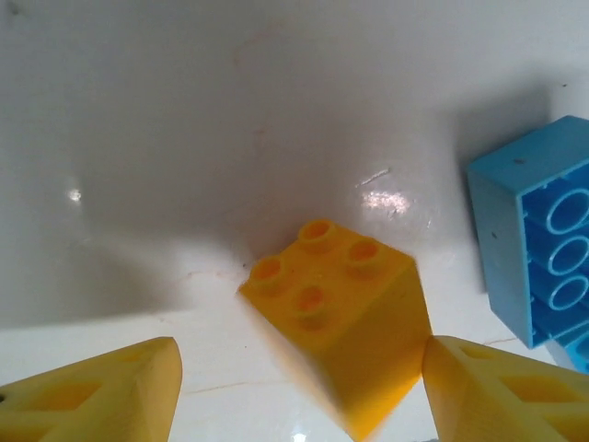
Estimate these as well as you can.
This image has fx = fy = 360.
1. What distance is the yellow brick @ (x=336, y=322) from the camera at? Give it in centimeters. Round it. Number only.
7
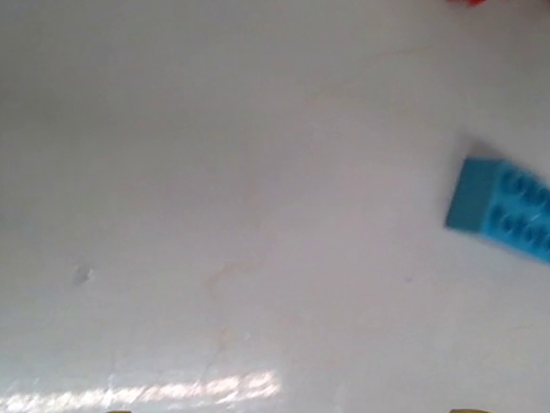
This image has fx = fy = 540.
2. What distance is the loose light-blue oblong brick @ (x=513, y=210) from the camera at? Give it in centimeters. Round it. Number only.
22
